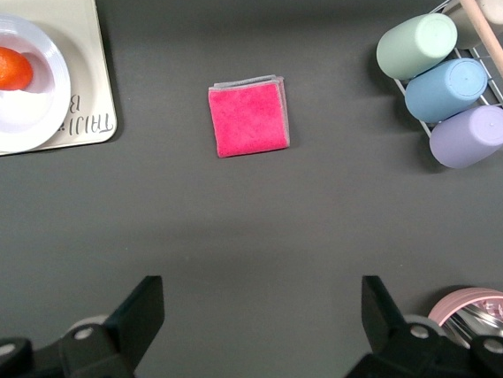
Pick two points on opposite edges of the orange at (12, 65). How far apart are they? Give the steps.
Actual span ≈ 6.3 cm
Edge pixels: (12, 50), (12, 89)
Apparent span = 89 − 50 = 39 px
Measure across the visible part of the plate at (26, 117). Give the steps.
Actual span ≈ 21.0 cm
Edge pixels: (31, 23), (31, 148)
Apparent span = 148 − 23 = 125 px
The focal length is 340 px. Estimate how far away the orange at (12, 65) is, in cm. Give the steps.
Distance = focal length × actual span / apparent span = 340 × 6.3 / 39 = 54.9 cm
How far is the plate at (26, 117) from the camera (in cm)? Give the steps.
Distance = focal length × actual span / apparent span = 340 × 21.0 / 125 = 57.1 cm
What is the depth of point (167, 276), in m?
0.627
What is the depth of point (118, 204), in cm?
61.4
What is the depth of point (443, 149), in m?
0.490
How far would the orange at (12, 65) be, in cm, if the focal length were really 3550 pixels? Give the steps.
Distance = focal length × actual span / apparent span = 3550 × 6.3 / 39 = 573.5 cm
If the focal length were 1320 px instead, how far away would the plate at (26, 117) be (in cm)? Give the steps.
Distance = focal length × actual span / apparent span = 1320 × 21.0 / 125 = 221.8 cm
